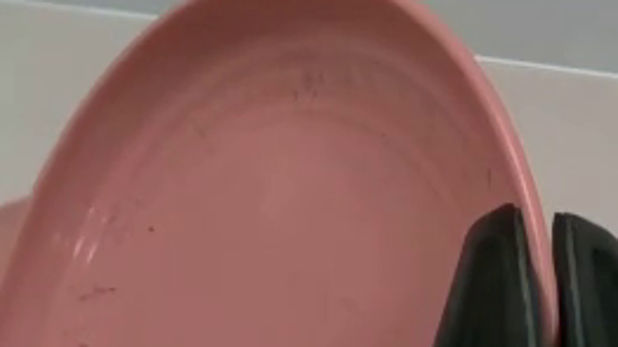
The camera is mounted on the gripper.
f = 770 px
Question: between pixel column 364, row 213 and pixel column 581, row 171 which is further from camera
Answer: Pixel column 581, row 171

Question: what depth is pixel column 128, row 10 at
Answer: 93.9 centimetres

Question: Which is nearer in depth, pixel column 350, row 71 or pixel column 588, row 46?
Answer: Pixel column 350, row 71

